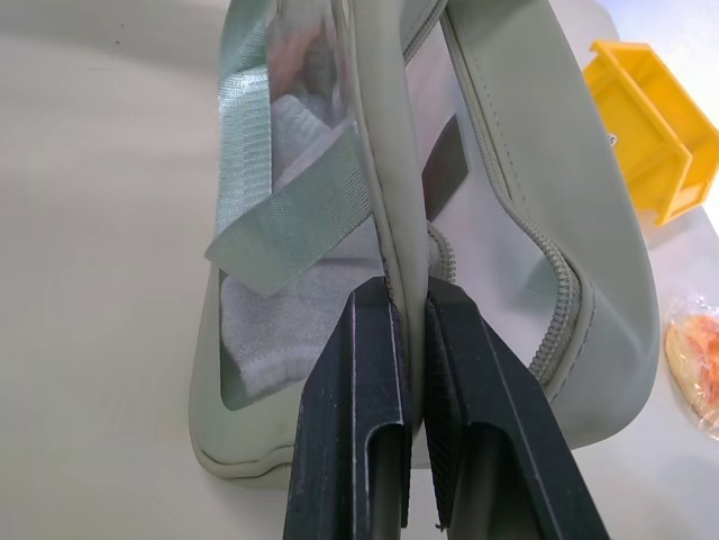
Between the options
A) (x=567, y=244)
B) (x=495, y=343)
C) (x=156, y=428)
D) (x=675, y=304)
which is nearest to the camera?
(x=495, y=343)

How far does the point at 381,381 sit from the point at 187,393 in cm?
14.8

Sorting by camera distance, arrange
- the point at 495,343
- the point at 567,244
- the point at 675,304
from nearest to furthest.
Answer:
the point at 495,343 < the point at 567,244 < the point at 675,304

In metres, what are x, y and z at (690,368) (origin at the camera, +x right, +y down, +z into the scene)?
(0.262, 0.078, 0.343)

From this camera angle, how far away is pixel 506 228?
0.346 feet

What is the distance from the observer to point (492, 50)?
12.5cm

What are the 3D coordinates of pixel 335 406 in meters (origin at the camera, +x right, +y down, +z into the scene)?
(-0.003, 0.019, 0.061)

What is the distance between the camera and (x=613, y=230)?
0.103 m

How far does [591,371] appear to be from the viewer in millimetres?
87

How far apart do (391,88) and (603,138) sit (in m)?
0.067

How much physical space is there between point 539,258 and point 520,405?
0.148 ft

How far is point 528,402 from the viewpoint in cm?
6.2

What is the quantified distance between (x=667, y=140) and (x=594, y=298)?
386 mm

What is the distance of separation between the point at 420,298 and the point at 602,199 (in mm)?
61

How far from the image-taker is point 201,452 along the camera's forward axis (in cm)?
17.6

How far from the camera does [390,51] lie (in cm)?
8.2

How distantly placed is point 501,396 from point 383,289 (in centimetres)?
2.7

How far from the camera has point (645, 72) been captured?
0.482 meters

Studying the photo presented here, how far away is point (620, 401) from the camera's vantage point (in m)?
0.091

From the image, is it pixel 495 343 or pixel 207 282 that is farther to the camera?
pixel 207 282

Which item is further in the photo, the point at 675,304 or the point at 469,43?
the point at 675,304

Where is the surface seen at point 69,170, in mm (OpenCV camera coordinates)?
(-135, -47, 209)

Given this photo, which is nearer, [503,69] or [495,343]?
[495,343]
